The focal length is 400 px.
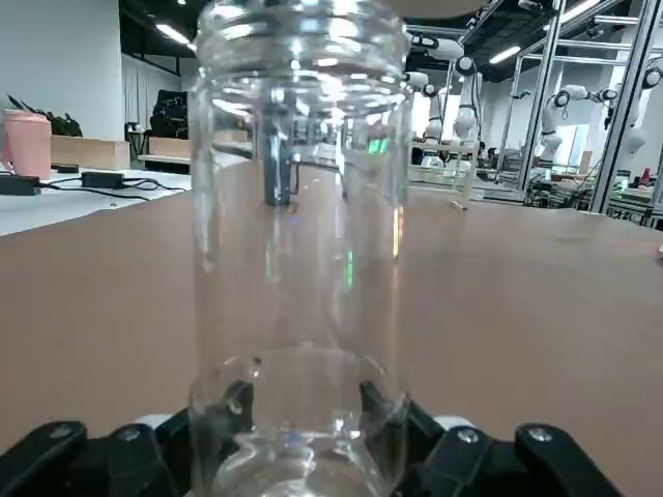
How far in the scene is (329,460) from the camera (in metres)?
0.095

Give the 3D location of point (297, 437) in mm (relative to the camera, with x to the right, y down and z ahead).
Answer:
(-8, 43, 94)

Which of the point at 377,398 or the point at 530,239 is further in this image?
the point at 530,239

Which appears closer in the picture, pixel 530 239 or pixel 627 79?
pixel 530 239

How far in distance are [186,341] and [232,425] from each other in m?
0.188

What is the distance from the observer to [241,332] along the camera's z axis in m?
0.091

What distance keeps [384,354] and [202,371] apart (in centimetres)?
4.5

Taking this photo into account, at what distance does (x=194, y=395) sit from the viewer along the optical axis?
10.4cm

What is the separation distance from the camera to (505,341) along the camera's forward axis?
313 mm

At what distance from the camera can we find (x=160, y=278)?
37.9 cm

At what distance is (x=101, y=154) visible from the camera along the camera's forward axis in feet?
4.354

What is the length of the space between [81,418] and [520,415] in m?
0.226

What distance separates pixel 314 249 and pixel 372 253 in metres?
0.013

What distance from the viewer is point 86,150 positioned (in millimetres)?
1332

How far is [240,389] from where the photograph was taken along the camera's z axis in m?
0.095

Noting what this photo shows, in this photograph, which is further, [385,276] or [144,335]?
[144,335]

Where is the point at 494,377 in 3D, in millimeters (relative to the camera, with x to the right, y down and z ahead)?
(104, 80, 258)
